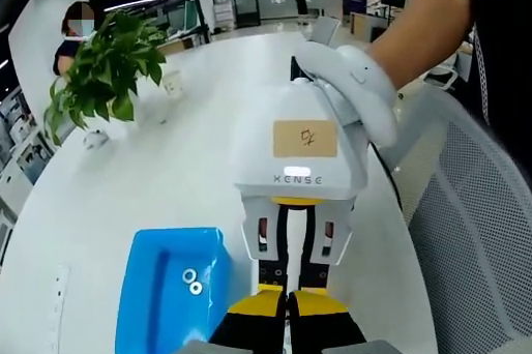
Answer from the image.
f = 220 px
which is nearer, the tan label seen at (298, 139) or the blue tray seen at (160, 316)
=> the tan label
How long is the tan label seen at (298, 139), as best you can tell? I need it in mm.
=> approximately 25 millimeters
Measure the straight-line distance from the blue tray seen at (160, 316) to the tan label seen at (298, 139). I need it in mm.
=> approximately 262 millimeters
